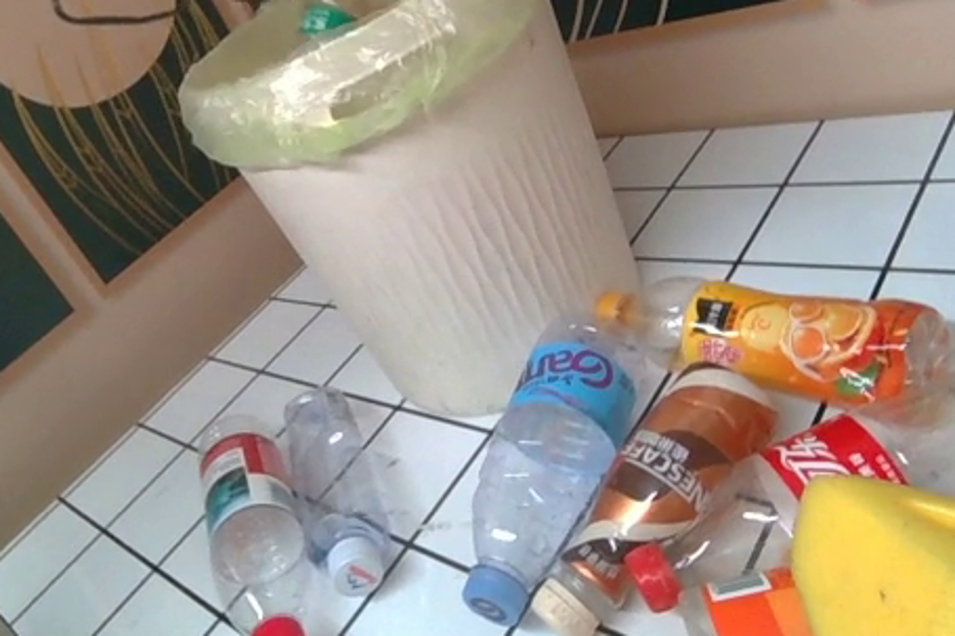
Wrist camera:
If the arm adds an item to the right end of the row formed by the blue-labelled bottle at [561, 431] and the orange juice bottle at [840, 351], which one does it go next to, the orange juice bottle at [840, 351] or the blue-labelled bottle at [561, 431]? Answer: the orange juice bottle
If this photo were rotated a full 360 degrees, would the orange juice bottle at [840, 351] end up to the left or right of the blue-labelled bottle at [561, 431]? Answer: right
